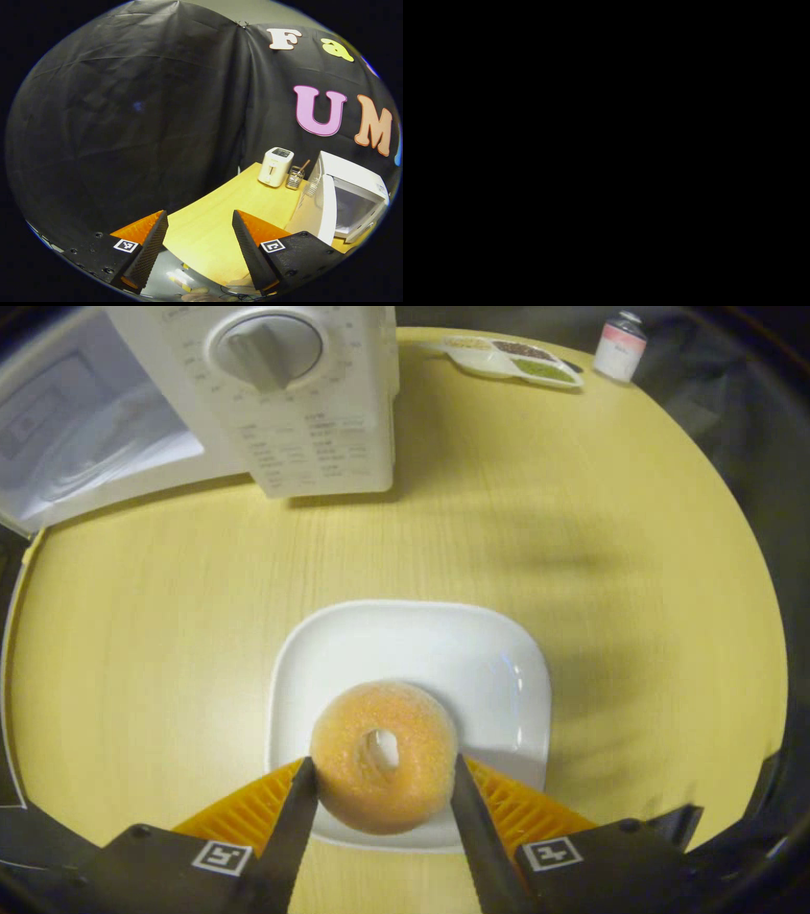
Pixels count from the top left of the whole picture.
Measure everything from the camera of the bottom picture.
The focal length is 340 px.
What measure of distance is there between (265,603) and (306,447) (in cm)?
10.2

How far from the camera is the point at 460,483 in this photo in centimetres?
20.8

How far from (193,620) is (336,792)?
0.474ft

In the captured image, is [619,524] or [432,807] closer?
[432,807]

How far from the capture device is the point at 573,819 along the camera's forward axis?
0.248 ft

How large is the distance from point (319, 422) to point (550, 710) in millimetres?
197

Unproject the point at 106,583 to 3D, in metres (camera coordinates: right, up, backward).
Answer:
(-0.237, 0.029, -0.184)

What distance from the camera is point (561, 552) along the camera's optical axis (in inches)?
7.54

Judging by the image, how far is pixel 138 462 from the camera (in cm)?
16.2

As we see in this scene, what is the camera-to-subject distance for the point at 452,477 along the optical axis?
8.26 inches

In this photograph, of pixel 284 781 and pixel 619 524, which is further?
pixel 619 524

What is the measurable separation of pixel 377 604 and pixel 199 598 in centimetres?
11.5

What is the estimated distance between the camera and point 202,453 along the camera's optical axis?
16.5 centimetres

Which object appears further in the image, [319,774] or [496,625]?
[496,625]

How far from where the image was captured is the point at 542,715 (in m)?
0.154

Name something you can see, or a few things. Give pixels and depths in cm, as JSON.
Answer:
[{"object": "white plate", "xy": [504, 663], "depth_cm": 16.5}, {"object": "counter", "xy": [149, 641], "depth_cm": 17.1}, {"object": "donut", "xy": [384, 757], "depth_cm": 13.6}]

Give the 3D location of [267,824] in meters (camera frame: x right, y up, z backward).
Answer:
(-0.041, -0.074, -0.075)

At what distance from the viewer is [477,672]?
164 mm
